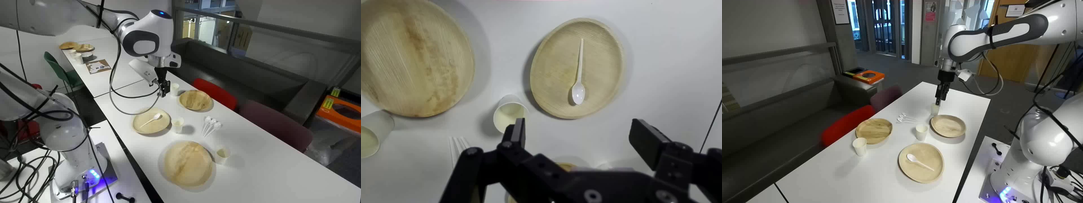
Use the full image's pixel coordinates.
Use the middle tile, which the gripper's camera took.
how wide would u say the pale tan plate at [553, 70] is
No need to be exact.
~24 centimetres
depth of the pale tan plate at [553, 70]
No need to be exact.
~48 centimetres
